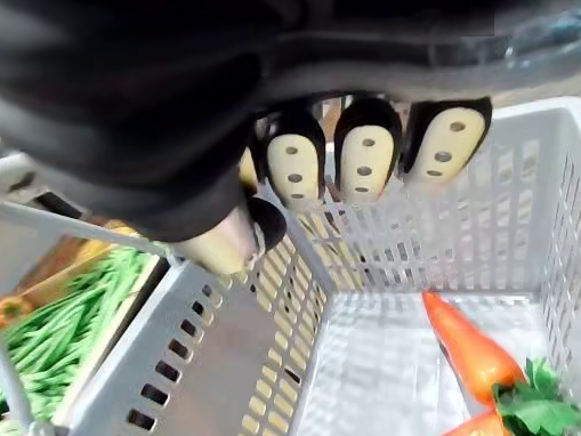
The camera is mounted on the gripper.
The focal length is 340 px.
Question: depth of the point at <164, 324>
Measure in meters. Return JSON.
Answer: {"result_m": 0.215}

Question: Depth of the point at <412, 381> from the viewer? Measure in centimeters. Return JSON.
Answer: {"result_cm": 28.7}

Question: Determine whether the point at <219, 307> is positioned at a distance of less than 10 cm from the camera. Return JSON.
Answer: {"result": false}

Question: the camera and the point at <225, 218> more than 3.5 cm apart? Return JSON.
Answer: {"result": true}

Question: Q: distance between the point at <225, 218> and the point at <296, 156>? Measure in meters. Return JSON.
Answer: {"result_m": 0.024}

